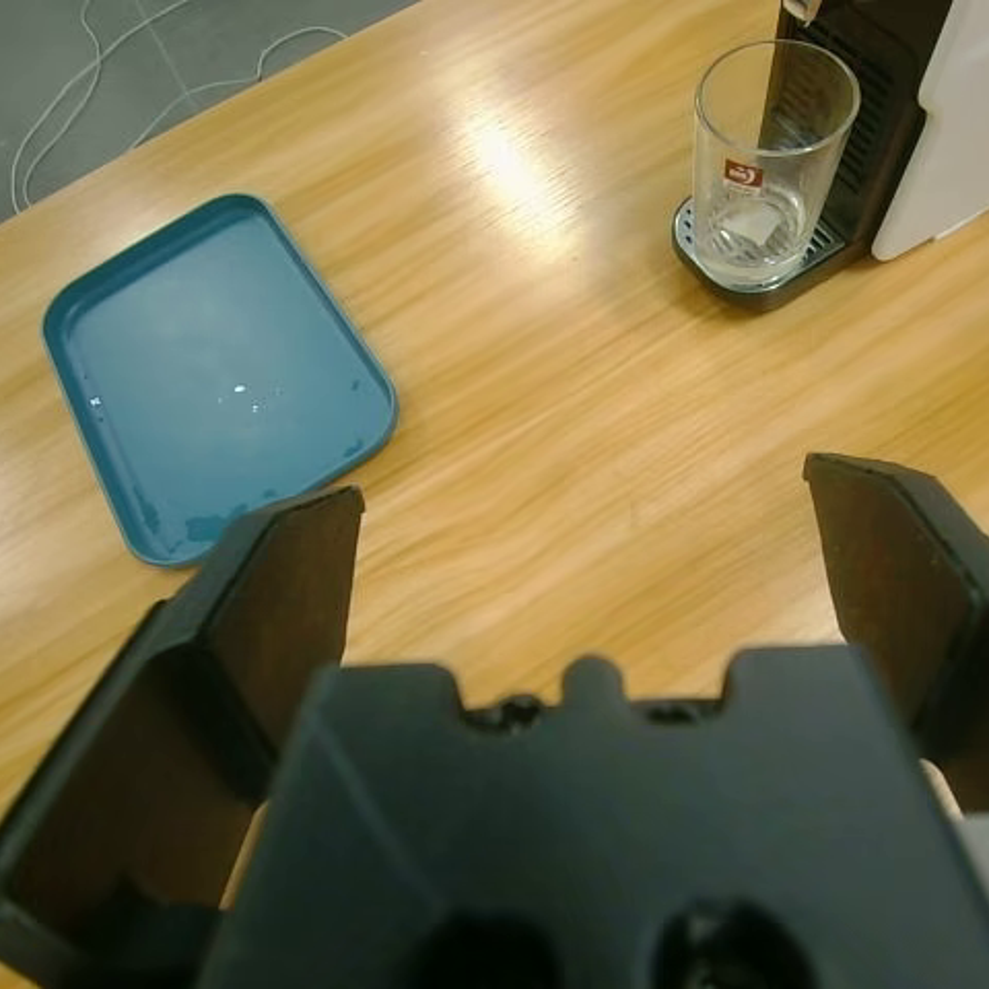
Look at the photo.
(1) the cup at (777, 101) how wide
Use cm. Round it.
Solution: 7 centimetres
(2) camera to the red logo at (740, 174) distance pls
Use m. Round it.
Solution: 0.28 metres
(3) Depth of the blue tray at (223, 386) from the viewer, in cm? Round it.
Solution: 38 centimetres
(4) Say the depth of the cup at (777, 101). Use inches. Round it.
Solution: 12 inches
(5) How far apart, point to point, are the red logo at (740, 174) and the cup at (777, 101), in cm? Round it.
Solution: 8 centimetres
